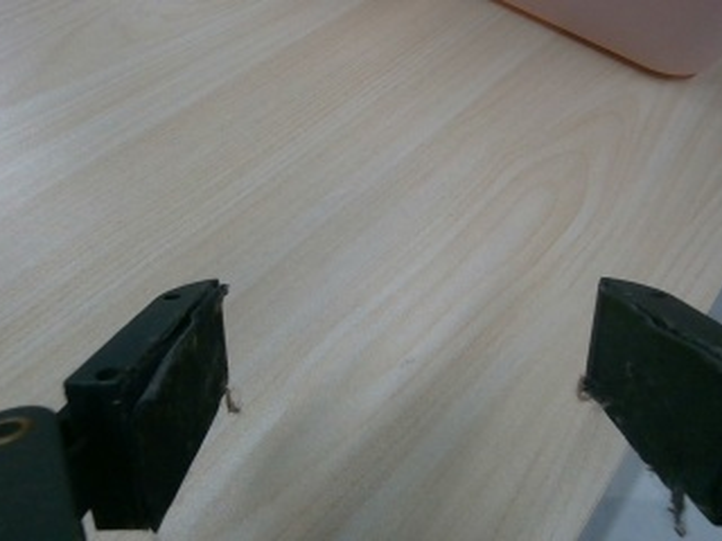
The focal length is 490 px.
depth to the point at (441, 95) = 7.9 inches
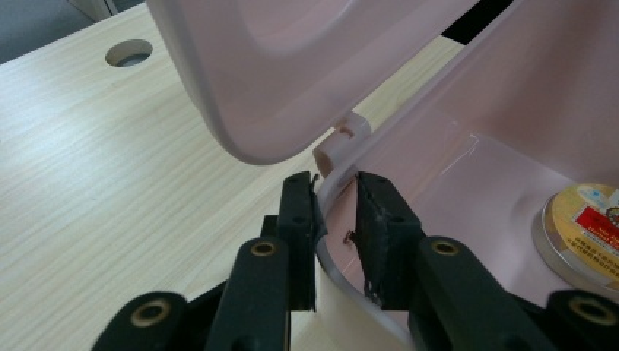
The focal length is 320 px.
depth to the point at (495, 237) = 8.7 inches
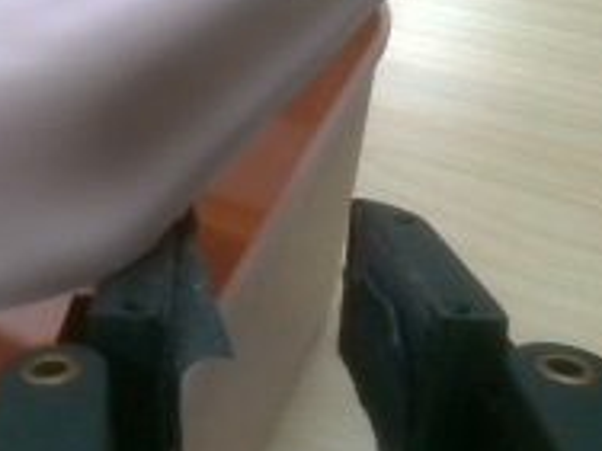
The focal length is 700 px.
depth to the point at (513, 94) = 13.7 inches
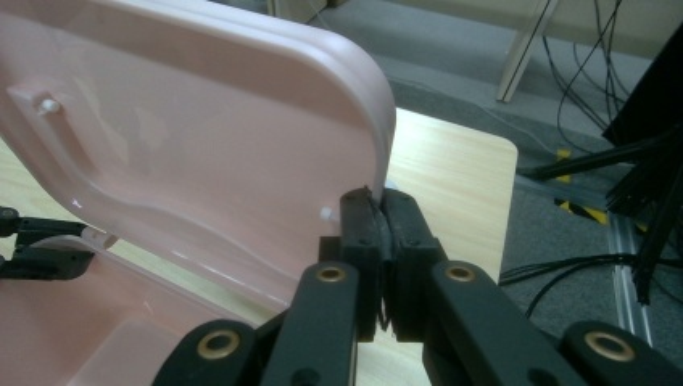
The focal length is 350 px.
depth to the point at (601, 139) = 53.5 inches
